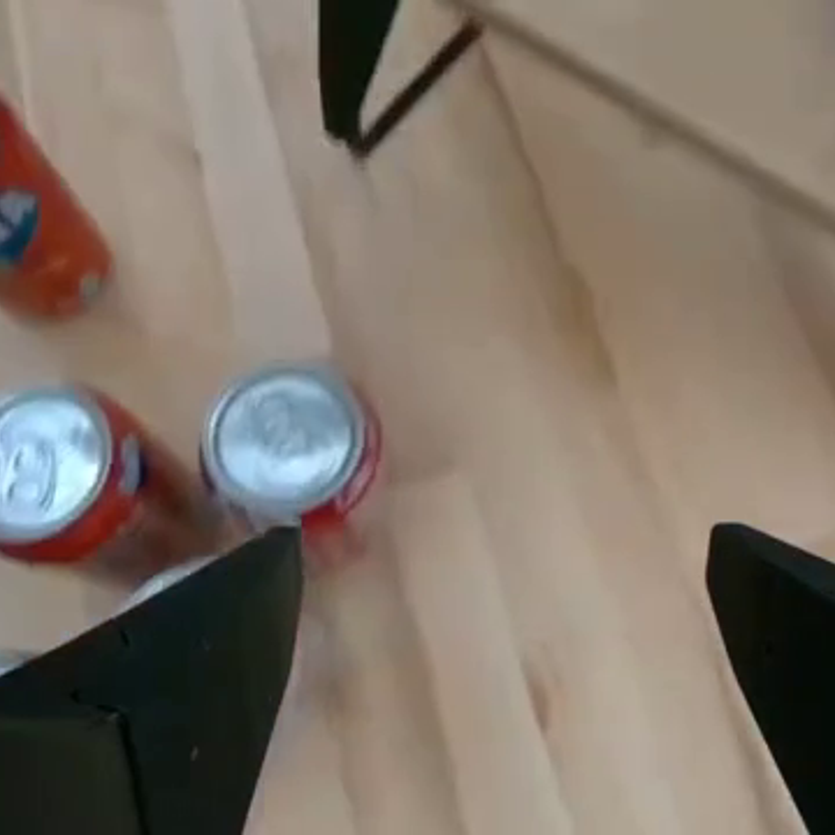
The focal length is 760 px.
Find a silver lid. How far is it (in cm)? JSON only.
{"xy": [28, 451], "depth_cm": 25.3}
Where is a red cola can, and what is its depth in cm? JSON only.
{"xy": [293, 432], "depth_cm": 25.8}
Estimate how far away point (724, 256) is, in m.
0.425
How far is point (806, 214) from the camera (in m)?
0.275
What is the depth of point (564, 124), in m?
0.450
